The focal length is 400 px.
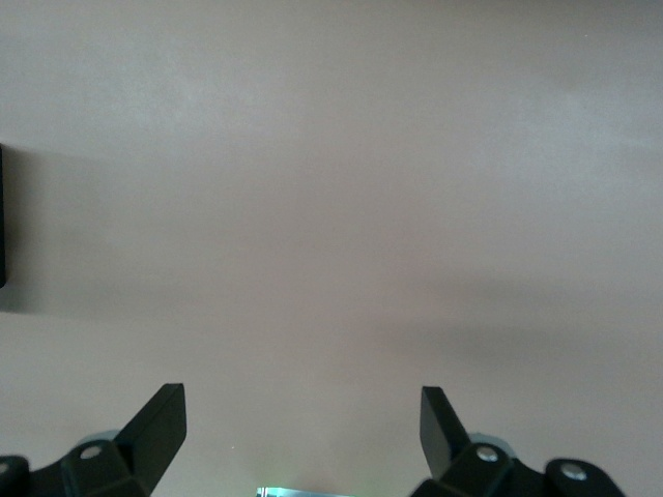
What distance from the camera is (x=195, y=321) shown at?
62.0 centimetres

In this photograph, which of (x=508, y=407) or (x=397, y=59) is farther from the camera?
(x=508, y=407)

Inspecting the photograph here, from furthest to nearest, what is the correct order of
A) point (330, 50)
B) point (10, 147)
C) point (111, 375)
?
point (111, 375)
point (10, 147)
point (330, 50)

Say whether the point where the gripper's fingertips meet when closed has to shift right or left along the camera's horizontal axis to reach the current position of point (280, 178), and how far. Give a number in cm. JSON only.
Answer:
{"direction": "left", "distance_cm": 6.6}

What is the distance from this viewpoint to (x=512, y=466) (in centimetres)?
10.2

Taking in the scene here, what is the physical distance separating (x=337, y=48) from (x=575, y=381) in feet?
2.02

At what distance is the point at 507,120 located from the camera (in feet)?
1.81

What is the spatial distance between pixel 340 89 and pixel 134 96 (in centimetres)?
28.9

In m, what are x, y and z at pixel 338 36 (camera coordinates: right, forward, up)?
(0.005, 0.537, 0.288)

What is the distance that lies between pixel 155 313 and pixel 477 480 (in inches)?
24.03

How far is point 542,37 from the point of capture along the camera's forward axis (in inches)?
20.91

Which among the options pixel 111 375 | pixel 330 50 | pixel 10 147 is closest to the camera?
pixel 330 50

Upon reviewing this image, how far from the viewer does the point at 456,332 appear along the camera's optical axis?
613 mm

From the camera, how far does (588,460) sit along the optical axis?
0.65 metres

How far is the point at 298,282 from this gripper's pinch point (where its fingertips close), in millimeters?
442

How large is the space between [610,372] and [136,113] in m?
0.81

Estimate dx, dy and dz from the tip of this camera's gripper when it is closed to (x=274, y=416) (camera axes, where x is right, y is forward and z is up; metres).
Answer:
(-0.087, 0.485, -0.211)

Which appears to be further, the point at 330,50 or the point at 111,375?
the point at 111,375

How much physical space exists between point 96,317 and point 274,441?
346mm

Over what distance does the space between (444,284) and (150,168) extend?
463mm

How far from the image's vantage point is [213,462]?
667 mm

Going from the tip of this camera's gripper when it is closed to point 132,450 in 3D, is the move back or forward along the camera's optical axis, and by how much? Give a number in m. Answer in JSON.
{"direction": "back", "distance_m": 0.048}

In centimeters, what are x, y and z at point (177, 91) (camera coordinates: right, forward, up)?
(-21.8, 55.6, 22.1)

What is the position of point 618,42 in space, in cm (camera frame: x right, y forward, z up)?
(38.0, 53.0, 27.7)

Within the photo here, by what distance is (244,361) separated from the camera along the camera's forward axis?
63.1 centimetres

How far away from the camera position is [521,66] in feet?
1.77

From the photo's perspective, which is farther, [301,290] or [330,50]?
[301,290]
